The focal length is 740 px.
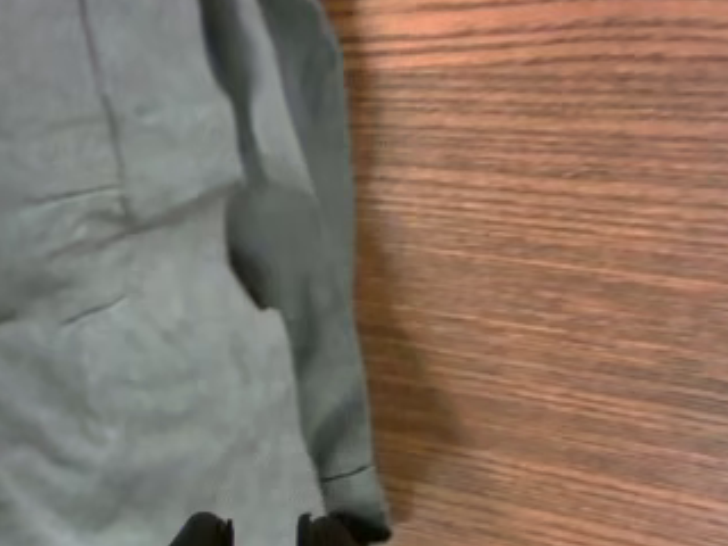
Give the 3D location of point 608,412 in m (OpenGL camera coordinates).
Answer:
(0.050, -0.029, -0.163)

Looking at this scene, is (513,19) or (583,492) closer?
(513,19)

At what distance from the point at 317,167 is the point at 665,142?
0.066m

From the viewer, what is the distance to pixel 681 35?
0.448 feet

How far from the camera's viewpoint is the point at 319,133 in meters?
0.153

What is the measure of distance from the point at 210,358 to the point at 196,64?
6.7 centimetres

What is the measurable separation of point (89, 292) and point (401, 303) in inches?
2.97

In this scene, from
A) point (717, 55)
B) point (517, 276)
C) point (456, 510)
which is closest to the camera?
point (717, 55)

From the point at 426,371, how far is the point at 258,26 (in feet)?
0.273

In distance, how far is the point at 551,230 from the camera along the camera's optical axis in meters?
0.153

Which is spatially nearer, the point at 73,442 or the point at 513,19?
the point at 513,19

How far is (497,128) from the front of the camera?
0.149m

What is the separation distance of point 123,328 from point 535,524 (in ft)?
0.352

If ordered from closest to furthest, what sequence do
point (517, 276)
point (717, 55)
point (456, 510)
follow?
point (717, 55)
point (517, 276)
point (456, 510)

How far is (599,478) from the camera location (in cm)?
16.8

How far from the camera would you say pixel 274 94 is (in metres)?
0.151

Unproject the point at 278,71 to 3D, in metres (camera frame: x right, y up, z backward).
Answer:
(-0.018, 0.041, -0.149)

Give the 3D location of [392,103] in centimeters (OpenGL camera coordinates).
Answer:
(0.5, 3.4, -15.2)

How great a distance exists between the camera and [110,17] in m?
0.153

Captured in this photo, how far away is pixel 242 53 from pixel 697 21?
8.3 centimetres

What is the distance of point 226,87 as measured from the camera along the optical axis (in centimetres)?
15.2

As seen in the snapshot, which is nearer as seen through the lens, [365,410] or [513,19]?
[513,19]

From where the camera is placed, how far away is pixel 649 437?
6.40 inches
